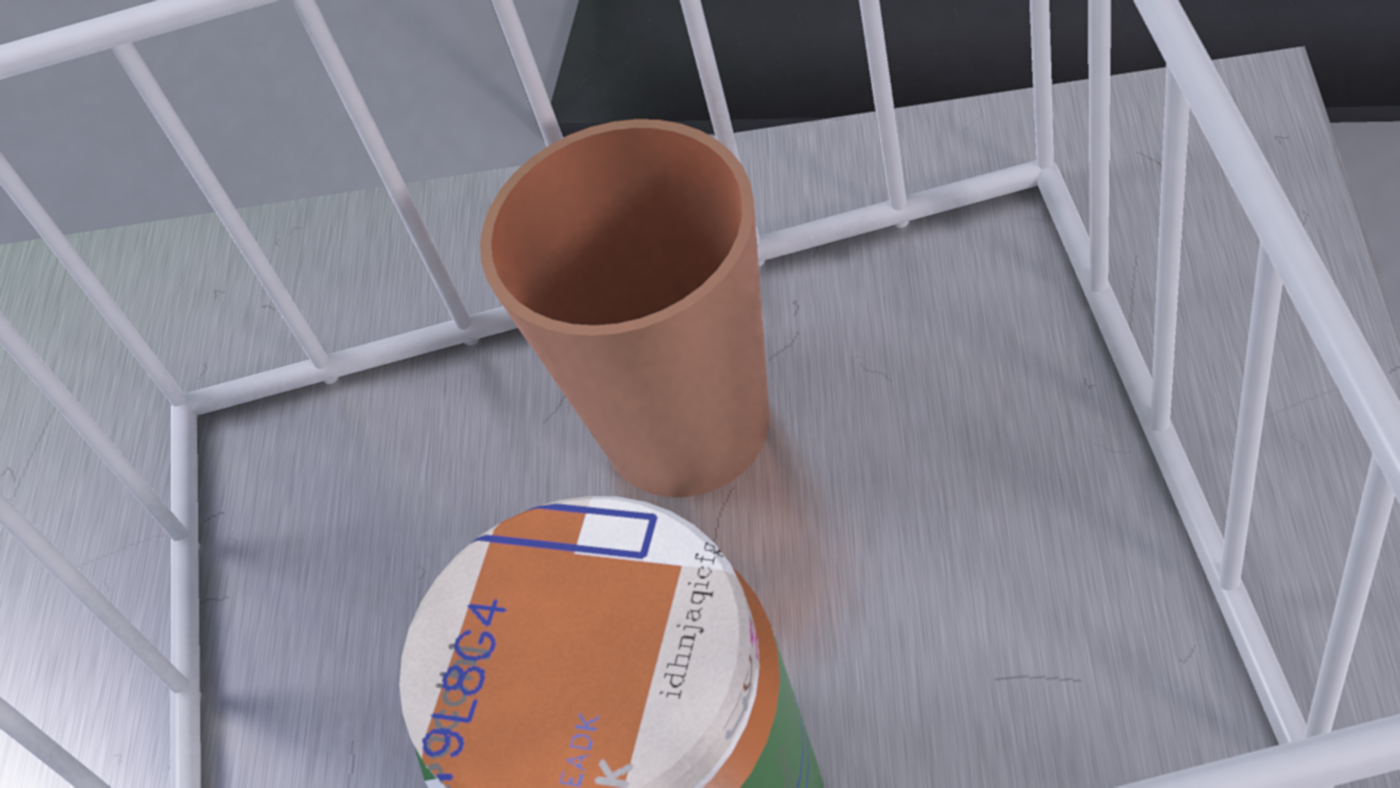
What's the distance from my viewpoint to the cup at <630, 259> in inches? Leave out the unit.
19.0
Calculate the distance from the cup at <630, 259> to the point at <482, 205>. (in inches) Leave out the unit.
4.3
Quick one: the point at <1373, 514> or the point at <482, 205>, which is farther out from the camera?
point at <482, 205>
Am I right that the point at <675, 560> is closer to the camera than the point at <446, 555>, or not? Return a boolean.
True
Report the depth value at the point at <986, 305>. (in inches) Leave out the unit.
20.1
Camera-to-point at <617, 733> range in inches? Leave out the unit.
13.3
